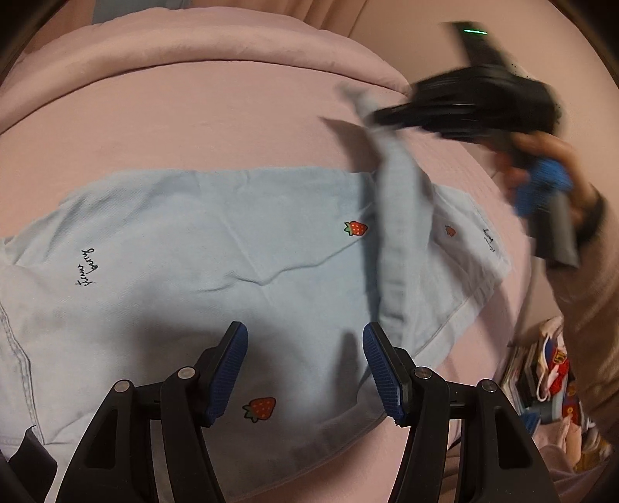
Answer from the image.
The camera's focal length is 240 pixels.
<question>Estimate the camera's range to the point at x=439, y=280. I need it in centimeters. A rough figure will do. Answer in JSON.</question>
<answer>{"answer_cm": 20}</answer>
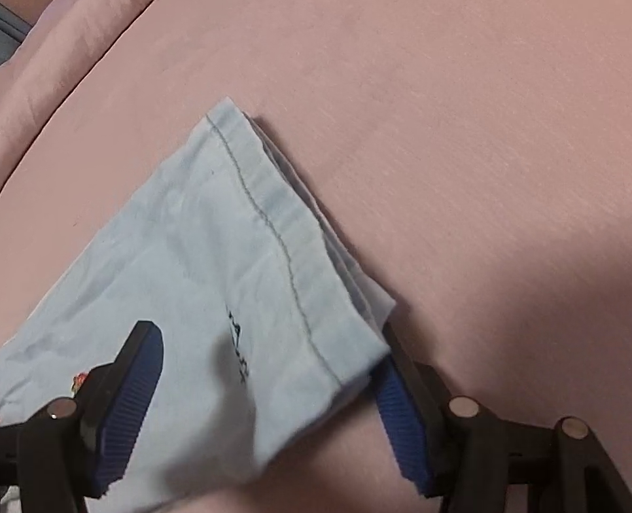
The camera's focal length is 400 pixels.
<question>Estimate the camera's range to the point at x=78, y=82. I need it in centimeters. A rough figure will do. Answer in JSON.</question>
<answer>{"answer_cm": 48}</answer>
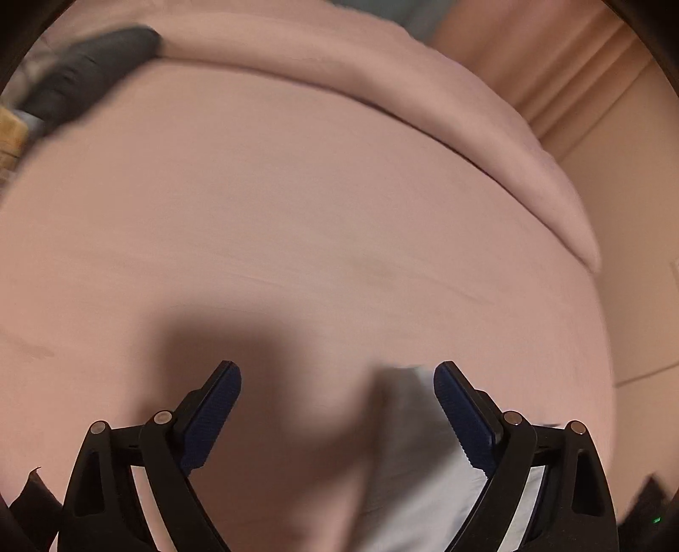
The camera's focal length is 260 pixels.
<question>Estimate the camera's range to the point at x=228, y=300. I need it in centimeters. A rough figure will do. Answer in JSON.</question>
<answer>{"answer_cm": 15}</answer>
